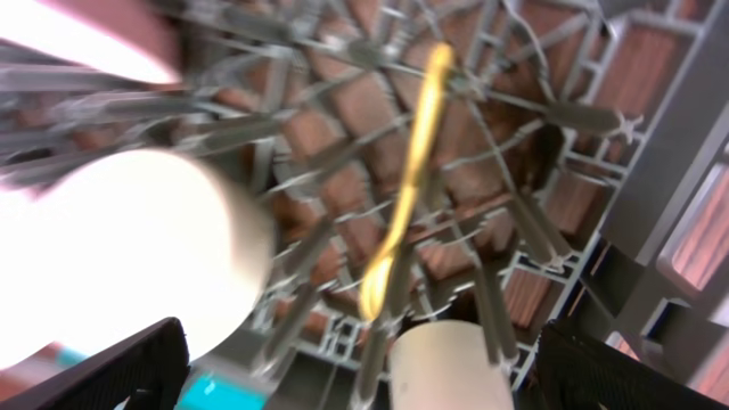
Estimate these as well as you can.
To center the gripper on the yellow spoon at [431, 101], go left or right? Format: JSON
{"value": "right"}

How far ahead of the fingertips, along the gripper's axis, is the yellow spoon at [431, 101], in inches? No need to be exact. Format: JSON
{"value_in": 5}

